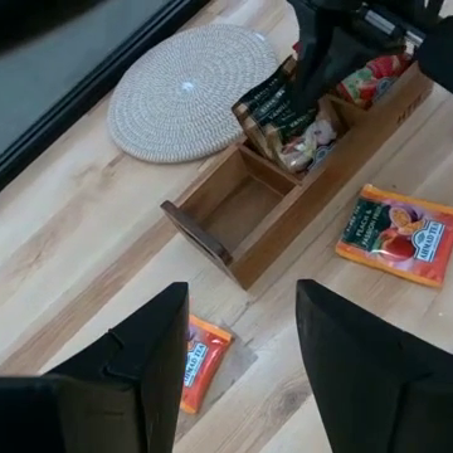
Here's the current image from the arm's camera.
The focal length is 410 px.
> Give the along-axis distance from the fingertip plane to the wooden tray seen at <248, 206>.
0.241 metres
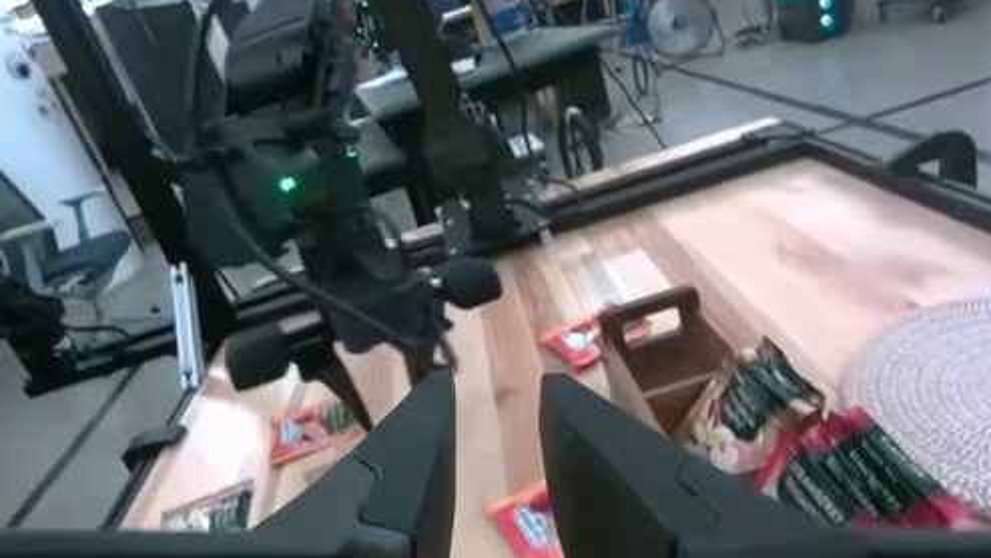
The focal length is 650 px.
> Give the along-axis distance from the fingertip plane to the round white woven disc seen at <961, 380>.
0.228 metres
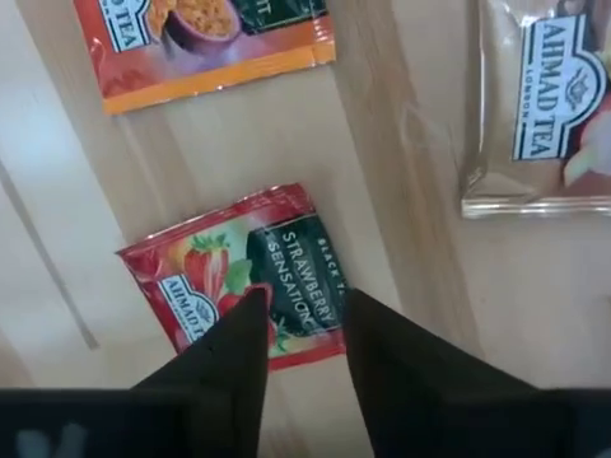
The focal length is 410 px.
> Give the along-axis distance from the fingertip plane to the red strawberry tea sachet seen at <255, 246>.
0.033 metres
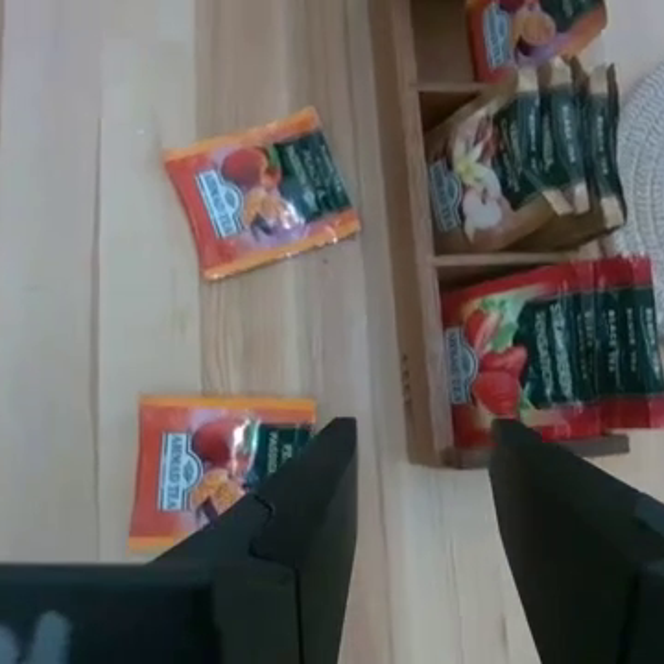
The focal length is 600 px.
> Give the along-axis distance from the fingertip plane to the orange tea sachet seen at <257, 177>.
0.191 metres
